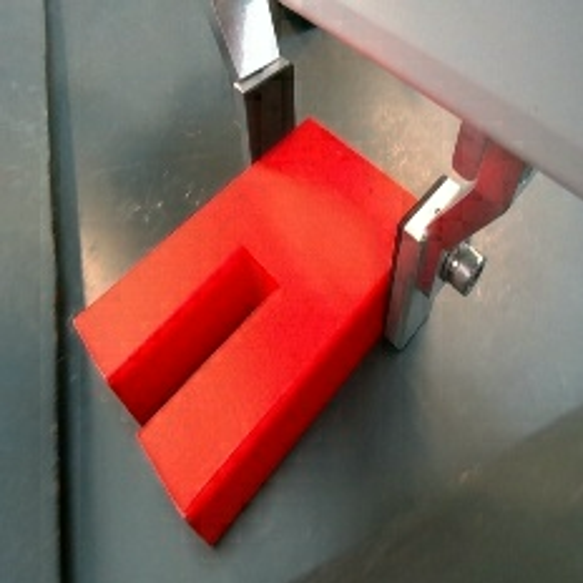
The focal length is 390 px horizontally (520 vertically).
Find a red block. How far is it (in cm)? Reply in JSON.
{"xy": [277, 337], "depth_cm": 12.0}
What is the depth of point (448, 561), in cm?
8.4
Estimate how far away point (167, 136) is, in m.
0.194
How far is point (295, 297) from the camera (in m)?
0.127
